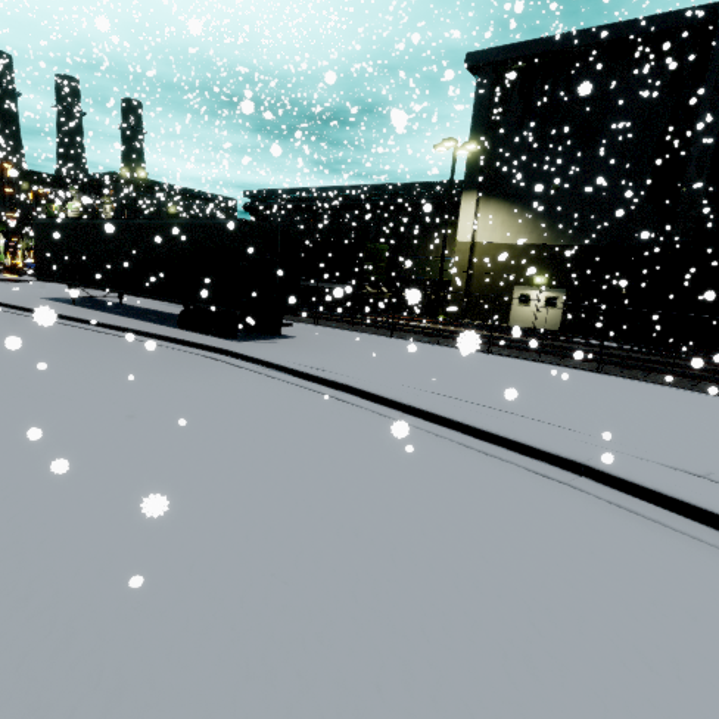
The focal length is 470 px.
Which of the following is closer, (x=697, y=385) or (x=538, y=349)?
(x=697, y=385)

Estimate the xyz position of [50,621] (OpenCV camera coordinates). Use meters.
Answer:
(-2.21, 1.88, 3.22)

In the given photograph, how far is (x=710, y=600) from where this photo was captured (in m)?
4.16

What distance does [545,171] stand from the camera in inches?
1114

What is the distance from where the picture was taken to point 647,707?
9.75ft

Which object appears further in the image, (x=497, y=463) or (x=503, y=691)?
(x=497, y=463)

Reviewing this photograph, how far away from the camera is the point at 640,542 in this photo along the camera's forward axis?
505 centimetres

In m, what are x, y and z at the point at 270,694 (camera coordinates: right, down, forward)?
(-0.55, 2.08, 2.80)

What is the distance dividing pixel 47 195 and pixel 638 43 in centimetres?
5731

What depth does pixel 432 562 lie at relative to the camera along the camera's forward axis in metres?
4.35

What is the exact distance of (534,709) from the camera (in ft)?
9.48

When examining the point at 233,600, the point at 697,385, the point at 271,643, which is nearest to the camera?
the point at 271,643

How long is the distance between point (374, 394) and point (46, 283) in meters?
36.1

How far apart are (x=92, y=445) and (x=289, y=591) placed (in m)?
4.15

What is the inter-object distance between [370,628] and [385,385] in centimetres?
698

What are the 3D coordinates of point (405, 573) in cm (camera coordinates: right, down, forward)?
(41, 194, 414)

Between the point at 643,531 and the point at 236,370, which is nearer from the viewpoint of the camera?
the point at 643,531

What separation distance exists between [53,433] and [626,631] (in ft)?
24.0

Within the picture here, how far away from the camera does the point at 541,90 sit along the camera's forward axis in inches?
1103

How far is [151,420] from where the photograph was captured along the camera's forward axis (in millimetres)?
7639

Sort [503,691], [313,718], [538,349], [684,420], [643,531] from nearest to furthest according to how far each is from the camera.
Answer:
[313,718] < [503,691] < [643,531] < [684,420] < [538,349]

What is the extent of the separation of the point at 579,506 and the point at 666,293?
24.4 meters

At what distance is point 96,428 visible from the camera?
708cm
